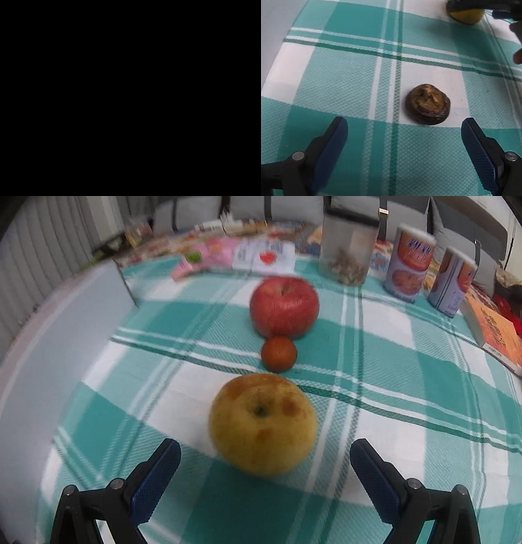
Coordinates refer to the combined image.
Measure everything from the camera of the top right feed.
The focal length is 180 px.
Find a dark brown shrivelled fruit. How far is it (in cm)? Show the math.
Pixel: (428, 104)
Opposite edges: (408, 92), (446, 118)
Size in the image = sqrt((446 - 408)^2 + (118 - 92)^2) = 46 px
True size ≈ 4.1 cm
Distance from the camera = focal length * true size / size in the image = 180 * 4.1 / 46 = 16.0 cm
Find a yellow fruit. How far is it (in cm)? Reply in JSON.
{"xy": [467, 17], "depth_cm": 26.7}
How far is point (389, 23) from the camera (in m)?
0.242
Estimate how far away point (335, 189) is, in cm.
11.0
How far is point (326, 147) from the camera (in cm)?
8.0
